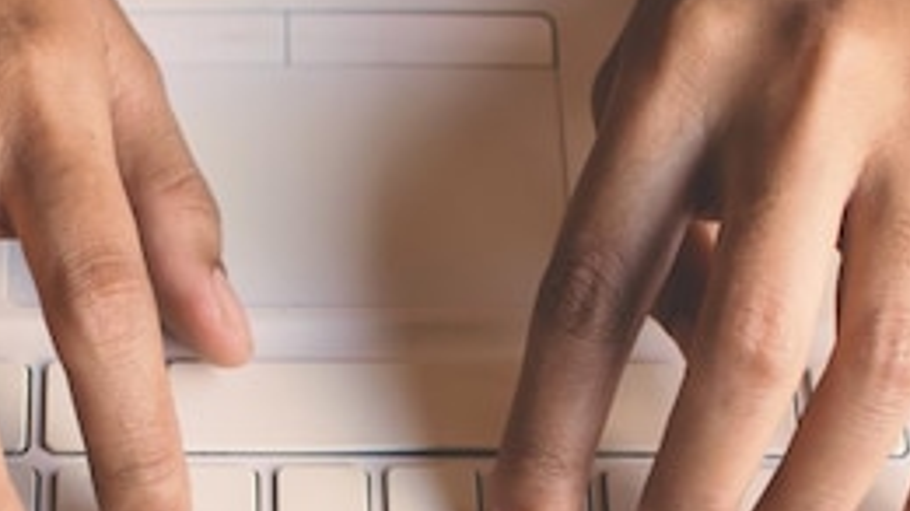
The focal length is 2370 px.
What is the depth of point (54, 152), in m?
0.394
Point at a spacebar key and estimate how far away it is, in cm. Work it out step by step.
Location: (362, 404)
Opposite edges: (47, 411), (670, 404)
Apparent size = √((670 − 47)² + (411 − 404)²) = 623 px
Physical size ≈ 10.8 cm
Depth = focal length × physical size / apparent size = 2370 × 10.8 / 623 = 41.1 cm
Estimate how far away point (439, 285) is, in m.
0.420
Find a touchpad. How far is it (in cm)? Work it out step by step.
Location: (383, 173)
Opposite edges: (19, 278), (565, 187)
Apparent size = √((565 − 19)² + (278 − 187)²) = 554 px
Physical size ≈ 10.0 cm
Depth = focal length × physical size / apparent size = 2370 × 10.0 / 554 = 42.8 cm
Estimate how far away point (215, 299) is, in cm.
40.5
